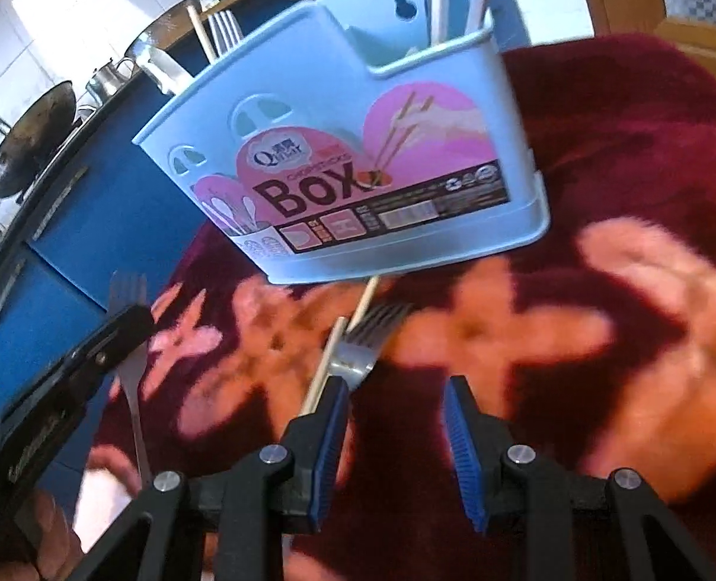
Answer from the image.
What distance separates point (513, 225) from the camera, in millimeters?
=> 162 millimeters.
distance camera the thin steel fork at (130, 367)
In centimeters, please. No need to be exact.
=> 16 centimeters.
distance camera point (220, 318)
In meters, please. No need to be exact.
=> 0.26 meters.
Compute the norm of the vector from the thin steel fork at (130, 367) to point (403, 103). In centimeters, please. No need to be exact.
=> 17 centimeters.
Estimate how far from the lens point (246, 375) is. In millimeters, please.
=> 204 millimeters.
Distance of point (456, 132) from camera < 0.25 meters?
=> Yep.
